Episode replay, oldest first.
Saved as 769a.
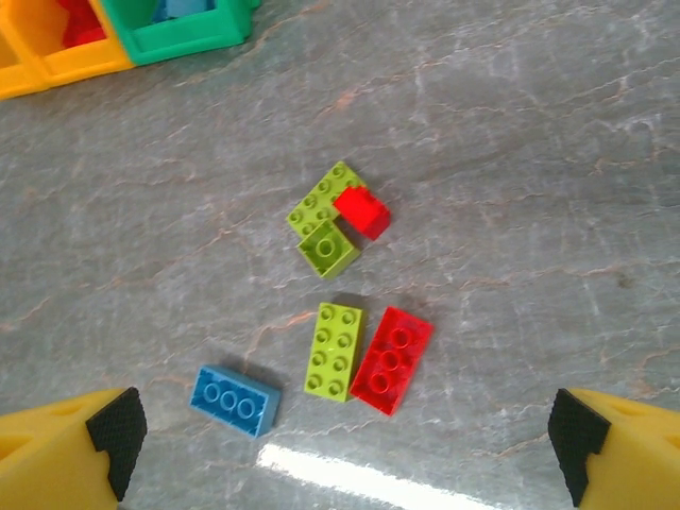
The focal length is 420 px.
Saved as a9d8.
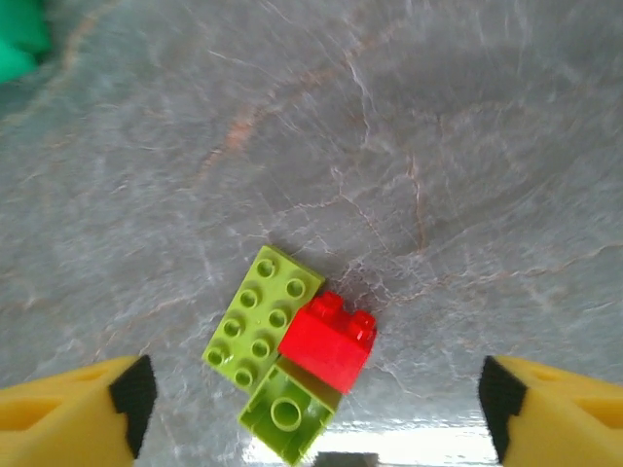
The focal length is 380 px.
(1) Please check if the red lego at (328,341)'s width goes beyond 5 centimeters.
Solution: no
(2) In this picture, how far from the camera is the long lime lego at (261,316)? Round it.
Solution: The camera is 17 centimeters from the long lime lego at (261,316).
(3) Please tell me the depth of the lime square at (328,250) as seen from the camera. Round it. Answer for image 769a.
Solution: 31 centimeters, roughly.
